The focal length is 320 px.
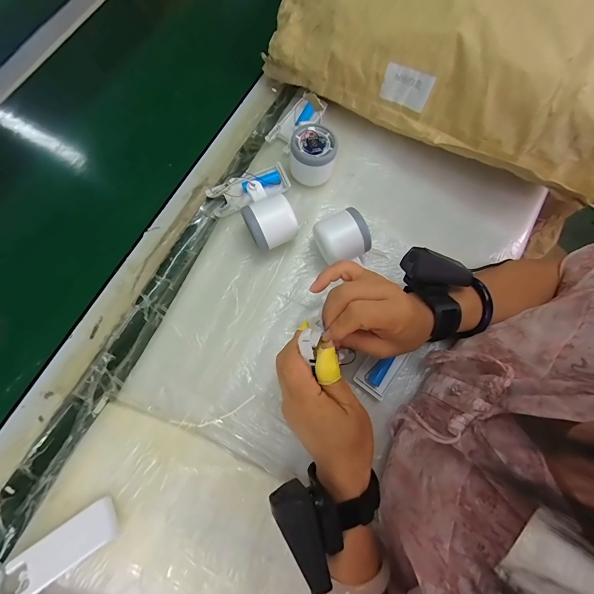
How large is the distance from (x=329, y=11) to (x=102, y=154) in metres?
0.523

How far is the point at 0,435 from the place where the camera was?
0.358 metres

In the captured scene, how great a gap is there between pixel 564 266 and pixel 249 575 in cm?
46.1

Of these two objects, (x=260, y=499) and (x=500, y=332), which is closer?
(x=500, y=332)

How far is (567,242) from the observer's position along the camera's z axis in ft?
4.061

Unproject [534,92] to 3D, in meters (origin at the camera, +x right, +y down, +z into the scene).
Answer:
(0.253, -0.219, 0.328)

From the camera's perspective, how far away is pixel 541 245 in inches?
37.53

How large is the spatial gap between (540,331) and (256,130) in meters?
0.416

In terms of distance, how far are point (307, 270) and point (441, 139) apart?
233 millimetres

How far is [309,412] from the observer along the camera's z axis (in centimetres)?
25.4

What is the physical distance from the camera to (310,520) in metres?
0.240

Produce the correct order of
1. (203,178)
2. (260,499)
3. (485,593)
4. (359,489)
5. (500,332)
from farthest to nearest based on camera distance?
(203,178) → (260,499) → (500,332) → (359,489) → (485,593)

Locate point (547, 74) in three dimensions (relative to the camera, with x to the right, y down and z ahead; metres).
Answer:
(0.264, -0.236, 0.324)

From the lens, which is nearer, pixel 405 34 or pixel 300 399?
pixel 300 399

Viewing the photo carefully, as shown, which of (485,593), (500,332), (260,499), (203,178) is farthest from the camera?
(203,178)

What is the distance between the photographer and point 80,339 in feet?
1.259

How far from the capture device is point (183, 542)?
0.332 m

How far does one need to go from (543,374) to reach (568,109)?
0.285 metres

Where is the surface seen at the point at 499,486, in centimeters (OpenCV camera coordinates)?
(13.3, 12.4, 21.4)

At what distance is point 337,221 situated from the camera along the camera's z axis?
36.6 cm

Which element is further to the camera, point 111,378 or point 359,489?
point 111,378

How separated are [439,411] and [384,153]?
0.341 metres

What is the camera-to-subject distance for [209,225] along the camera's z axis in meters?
0.421
